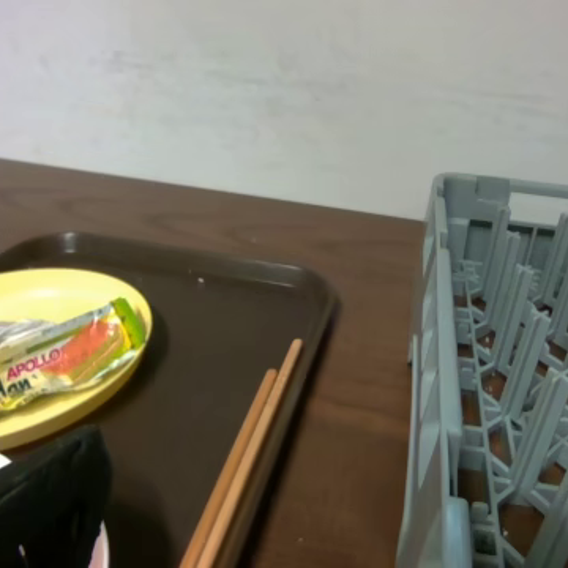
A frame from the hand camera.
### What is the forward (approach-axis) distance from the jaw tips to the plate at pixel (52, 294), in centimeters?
Approx. 28.6cm

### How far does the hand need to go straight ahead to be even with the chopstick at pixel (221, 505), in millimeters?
Approx. 119mm

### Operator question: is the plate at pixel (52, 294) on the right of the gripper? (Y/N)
N

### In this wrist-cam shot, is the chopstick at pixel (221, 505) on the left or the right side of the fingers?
Left

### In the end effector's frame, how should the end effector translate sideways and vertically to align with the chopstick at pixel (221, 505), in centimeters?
6.8cm to the left, 14.3cm down

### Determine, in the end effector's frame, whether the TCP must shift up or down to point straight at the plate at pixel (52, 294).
Down

